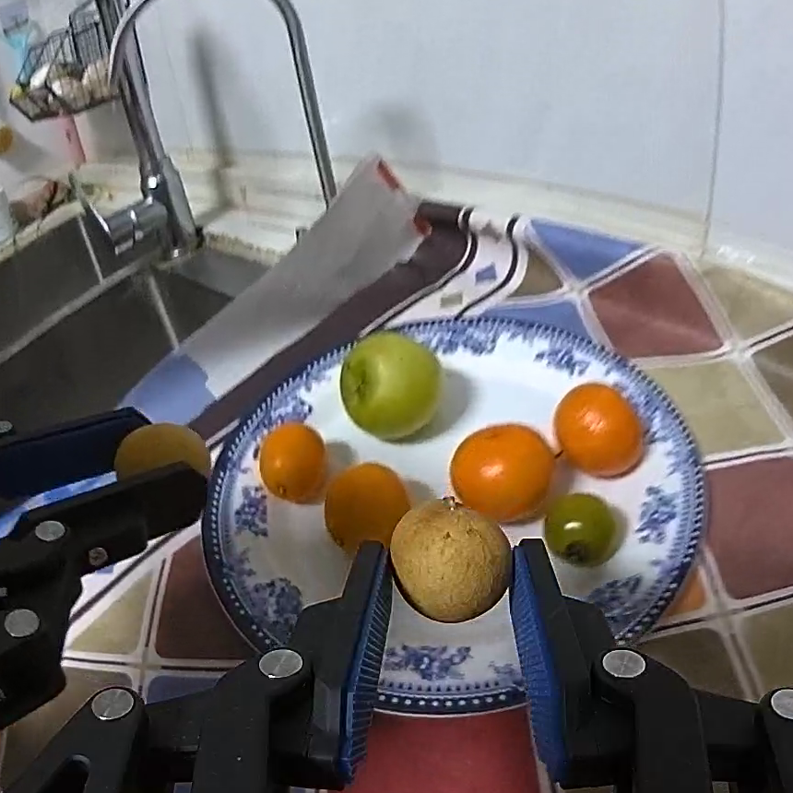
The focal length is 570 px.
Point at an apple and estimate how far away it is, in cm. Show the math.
Pixel: (387, 378)
Endpoints: (344, 359), (434, 411)
Size in pixels = √((434 - 344)² + (411 - 359)²) = 104 px
Real size ≈ 4.8 cm
Distance from the camera = focal length · real size / size in pixels = 570 · 4.8 / 104 = 26.3 cm
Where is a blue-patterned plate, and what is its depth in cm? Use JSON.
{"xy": [275, 561], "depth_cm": 21.8}
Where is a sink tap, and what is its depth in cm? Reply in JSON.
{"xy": [121, 228], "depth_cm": 46.9}
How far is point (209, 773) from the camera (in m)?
0.054
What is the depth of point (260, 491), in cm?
24.8
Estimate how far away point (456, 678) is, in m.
0.174
